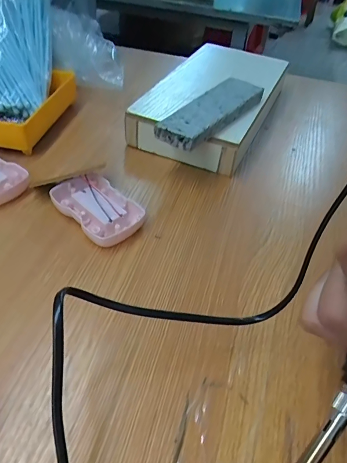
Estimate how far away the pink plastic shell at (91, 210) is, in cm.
33.9
